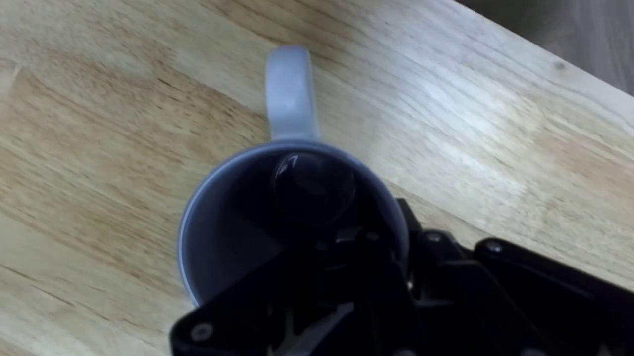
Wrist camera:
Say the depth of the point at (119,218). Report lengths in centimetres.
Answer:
28.4 cm
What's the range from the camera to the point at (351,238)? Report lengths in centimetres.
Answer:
12.9 cm
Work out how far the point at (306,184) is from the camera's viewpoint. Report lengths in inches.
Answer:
9.6 in
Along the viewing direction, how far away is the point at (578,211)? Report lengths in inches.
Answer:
10.9 in
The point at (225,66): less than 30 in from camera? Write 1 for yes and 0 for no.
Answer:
1
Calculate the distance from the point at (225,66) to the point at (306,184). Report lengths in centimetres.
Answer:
11.2 cm
